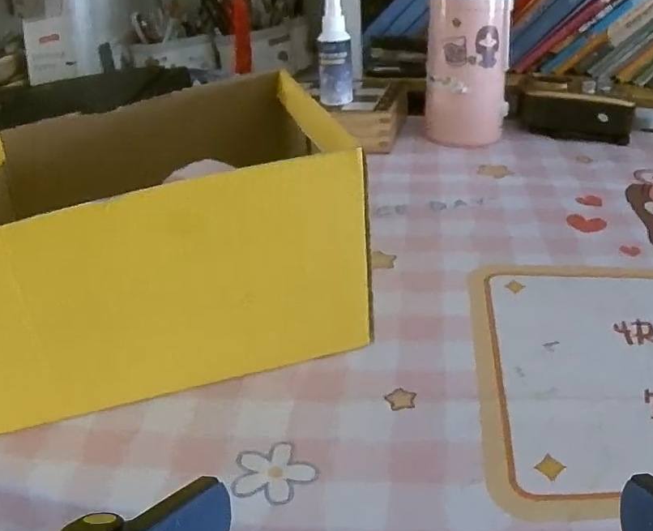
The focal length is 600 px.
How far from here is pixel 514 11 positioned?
72.3cm

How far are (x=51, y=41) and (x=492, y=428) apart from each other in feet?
2.988

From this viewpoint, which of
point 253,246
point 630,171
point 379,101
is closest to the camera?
point 253,246

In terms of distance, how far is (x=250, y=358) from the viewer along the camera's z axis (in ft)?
1.061

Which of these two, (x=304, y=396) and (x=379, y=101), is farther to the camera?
(x=379, y=101)

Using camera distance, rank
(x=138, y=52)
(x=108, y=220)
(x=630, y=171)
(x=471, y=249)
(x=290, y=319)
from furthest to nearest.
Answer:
(x=138, y=52)
(x=630, y=171)
(x=471, y=249)
(x=290, y=319)
(x=108, y=220)

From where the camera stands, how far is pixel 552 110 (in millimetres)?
628

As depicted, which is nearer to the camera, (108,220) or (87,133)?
(108,220)

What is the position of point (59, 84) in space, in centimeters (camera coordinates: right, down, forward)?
(-40.6, -27.5, 82.1)

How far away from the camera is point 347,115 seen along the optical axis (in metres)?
0.603

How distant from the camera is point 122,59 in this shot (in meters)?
0.916

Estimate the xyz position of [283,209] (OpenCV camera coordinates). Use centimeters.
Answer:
(-2.0, -2.6, 28.6)

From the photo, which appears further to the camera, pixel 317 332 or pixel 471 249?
pixel 471 249

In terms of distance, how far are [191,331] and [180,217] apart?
0.208 feet

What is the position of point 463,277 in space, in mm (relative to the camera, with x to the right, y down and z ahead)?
(91, 8, 399)

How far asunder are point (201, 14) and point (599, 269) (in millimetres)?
793

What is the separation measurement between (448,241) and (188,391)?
223mm

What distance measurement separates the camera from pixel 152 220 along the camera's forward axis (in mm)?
270

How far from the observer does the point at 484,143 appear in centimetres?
62.2

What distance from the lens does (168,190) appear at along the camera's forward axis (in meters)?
0.265

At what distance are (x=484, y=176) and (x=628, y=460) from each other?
1.140 feet

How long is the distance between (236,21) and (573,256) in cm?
53.2

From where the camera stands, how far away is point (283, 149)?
483 millimetres
